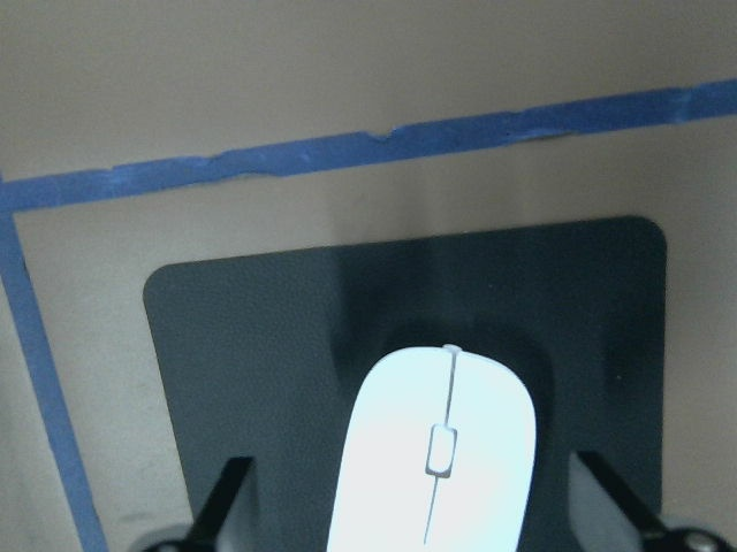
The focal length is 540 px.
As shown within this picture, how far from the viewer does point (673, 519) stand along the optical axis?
0.18m

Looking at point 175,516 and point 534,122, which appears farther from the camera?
point 175,516

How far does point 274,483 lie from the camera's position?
0.620 feet

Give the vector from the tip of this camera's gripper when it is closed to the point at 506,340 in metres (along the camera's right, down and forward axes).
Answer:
(0.032, -0.037, 0.012)

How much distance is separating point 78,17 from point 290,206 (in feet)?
0.27

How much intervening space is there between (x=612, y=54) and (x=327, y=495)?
0.17 m

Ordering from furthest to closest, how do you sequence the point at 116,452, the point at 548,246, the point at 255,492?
the point at 116,452 → the point at 548,246 → the point at 255,492

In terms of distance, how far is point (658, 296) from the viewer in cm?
16.7

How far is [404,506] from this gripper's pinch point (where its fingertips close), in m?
0.01

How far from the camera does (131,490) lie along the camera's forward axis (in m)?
0.19

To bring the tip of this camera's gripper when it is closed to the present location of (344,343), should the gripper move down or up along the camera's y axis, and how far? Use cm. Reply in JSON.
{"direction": "up", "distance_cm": 3.6}

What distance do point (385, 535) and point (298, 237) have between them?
96 millimetres

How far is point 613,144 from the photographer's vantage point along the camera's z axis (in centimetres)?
15.8

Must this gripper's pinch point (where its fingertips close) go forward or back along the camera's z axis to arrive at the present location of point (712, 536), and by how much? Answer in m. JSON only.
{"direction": "back", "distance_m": 0.060}

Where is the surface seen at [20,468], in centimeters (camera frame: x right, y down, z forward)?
(-12.8, 7.1, 19.5)

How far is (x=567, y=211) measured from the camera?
16.3cm

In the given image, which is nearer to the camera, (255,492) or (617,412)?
(255,492)

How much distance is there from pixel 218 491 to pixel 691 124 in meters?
0.16

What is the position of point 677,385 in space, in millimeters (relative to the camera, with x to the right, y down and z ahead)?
(100, 36, 174)

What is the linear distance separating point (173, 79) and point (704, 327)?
0.18 meters

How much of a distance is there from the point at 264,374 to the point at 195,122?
8.4 cm

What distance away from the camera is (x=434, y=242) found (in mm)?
167

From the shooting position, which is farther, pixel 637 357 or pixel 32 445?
pixel 32 445

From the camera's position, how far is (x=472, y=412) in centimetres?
15.7

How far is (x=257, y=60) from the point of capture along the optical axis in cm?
15.8

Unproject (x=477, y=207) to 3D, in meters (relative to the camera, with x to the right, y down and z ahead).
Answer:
(0.033, -0.021, 0.164)

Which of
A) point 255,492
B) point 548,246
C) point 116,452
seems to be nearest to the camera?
point 255,492
